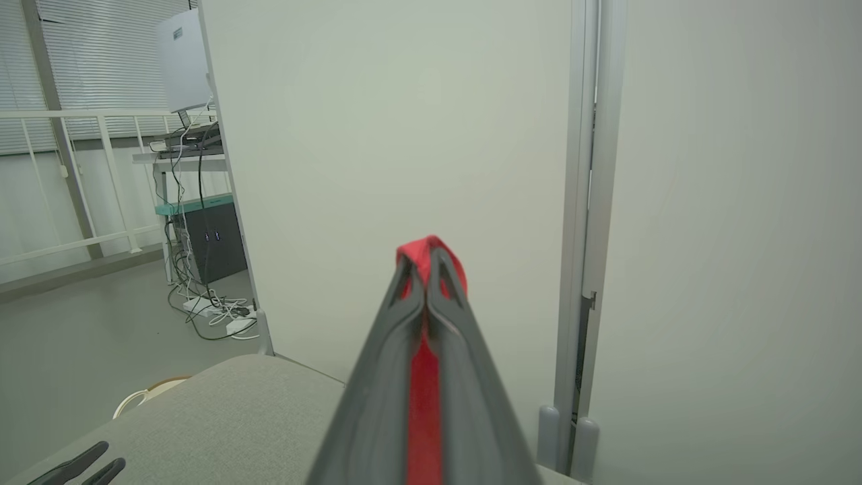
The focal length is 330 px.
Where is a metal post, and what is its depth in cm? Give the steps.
Location: (100, 118)
Edge pixels: (98, 116), (135, 252)
Size in the image = √((135 − 98)² + (252 − 116)²) = 141 px
Physical size ≈ 99.2 cm
Depth = focal length × physical size ÷ size in the image = 330 × 99.2 ÷ 141 = 232.2 cm
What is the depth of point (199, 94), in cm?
127.7
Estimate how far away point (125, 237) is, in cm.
239.9
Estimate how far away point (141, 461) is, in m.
0.419
